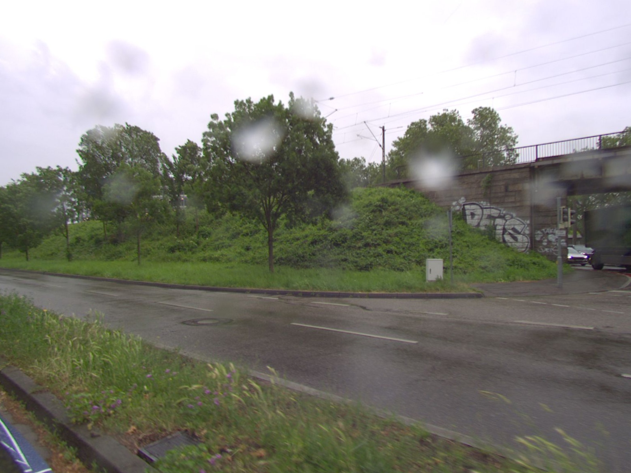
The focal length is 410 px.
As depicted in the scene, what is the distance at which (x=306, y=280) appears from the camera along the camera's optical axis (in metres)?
15.9

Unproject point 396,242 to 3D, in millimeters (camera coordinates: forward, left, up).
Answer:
(22662, -4561, -323)

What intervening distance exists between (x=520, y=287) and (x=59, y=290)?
61.0 feet

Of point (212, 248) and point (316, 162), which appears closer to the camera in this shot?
point (316, 162)

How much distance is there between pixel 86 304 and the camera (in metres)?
12.1

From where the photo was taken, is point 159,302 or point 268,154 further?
point 268,154

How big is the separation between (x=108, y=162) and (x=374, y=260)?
4118 centimetres

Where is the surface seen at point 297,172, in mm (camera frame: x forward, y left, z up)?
(18089, 783, 2772)

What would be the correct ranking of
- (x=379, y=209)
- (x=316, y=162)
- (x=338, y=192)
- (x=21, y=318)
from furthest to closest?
(x=379, y=209), (x=338, y=192), (x=316, y=162), (x=21, y=318)

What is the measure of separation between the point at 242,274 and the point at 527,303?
13.7 meters

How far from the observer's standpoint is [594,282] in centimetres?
1674

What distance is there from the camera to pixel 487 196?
2563 centimetres

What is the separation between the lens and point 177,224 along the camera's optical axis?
127 feet

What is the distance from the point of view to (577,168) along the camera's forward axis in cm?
2316

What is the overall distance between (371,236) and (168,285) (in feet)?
37.0

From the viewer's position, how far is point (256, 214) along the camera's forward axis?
1984cm

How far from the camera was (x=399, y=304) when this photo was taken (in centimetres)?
1178

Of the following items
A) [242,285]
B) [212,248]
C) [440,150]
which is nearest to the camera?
[242,285]

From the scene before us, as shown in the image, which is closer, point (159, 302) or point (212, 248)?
point (159, 302)

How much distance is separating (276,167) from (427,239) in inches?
371

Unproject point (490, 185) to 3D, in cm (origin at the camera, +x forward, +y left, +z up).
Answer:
(2553, -1123, 318)

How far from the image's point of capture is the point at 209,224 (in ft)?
131

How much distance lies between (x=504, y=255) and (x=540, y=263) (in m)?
1.76
